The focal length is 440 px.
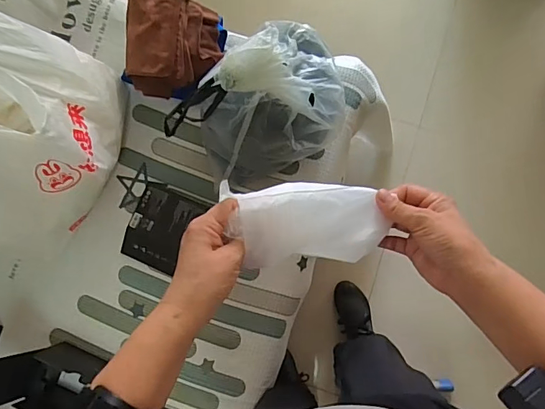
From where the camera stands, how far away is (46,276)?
891 mm

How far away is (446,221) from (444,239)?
0.02m

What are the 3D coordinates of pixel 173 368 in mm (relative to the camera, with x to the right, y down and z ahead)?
(-78, 129, 344)

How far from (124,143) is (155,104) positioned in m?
0.11

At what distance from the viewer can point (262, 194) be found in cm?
38.8

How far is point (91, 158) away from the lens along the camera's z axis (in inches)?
28.60

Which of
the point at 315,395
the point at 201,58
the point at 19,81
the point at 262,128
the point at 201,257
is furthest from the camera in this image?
the point at 315,395

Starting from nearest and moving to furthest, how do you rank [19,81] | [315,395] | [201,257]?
[201,257] < [19,81] < [315,395]

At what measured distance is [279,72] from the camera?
67.1 cm

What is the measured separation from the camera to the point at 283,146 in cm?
78.4

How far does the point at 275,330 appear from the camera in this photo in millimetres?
852

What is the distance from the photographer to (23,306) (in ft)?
2.96

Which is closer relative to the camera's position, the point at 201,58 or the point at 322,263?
the point at 201,58

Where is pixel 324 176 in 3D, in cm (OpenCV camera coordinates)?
(10.4, -5.6, 88.0)

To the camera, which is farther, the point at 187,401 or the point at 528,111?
the point at 528,111

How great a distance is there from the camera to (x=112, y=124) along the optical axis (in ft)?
2.65

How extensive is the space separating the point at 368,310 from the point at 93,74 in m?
0.90

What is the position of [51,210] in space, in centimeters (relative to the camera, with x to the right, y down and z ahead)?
(-39.3, 1.0, 77.7)

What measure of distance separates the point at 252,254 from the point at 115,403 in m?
0.15

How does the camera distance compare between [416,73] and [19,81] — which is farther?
[416,73]

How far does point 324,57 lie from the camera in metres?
0.79

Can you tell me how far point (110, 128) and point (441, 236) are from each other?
641 millimetres

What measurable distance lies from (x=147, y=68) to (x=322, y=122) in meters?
0.33
